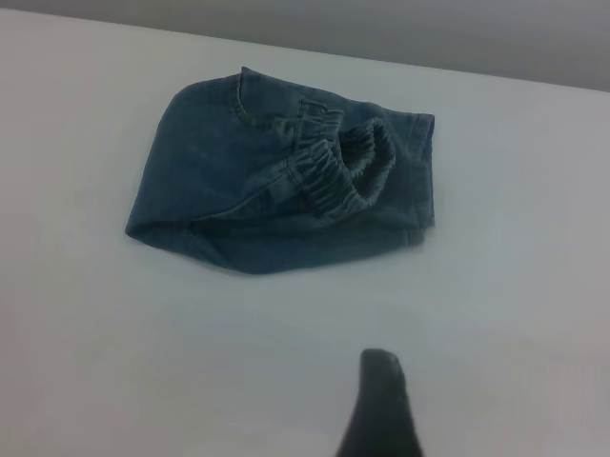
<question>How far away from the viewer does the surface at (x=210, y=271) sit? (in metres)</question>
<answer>0.555 metres.</answer>
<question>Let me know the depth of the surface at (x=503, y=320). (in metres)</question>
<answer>0.515 metres.</answer>
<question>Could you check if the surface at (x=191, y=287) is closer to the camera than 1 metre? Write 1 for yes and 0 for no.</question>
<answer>1</answer>
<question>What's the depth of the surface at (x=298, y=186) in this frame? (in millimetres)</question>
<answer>556 millimetres.</answer>
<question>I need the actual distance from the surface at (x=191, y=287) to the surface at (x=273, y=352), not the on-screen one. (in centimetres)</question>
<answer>10.5 centimetres.</answer>
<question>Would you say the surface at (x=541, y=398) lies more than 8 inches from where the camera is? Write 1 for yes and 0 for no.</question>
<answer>1</answer>
